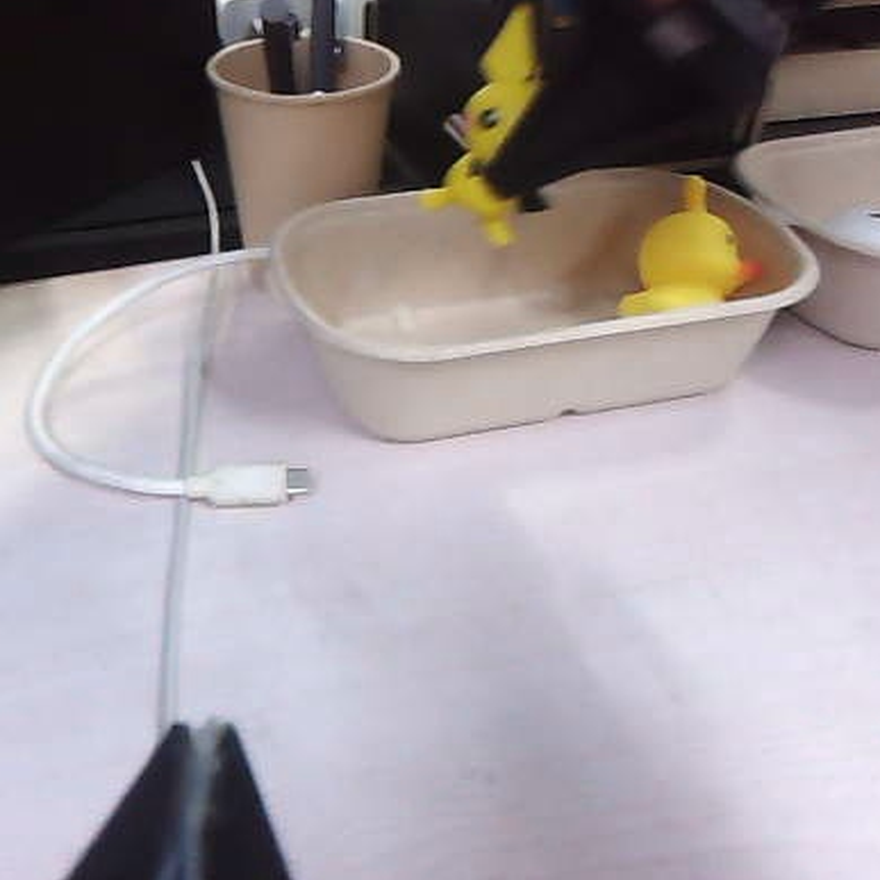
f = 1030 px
Operator: Should the end effector go left or right so it's aligned with the yellow duck-like doll at (690, 264)?
Robot: Right
Operator: Give the along-axis distance from the fingertip plane to the yellow duck-like doll at (690, 264).
Robot: 10.8 inches
Operator: Determine whether the gripper is lined up with the beige pen cup at (301, 148) to a tolerance of 0.8 inches. Reply YES or NO.
Robot: NO
Operator: remaining gripper advance to the beige pen cup at (301, 148)?
Robot: 12.3 inches
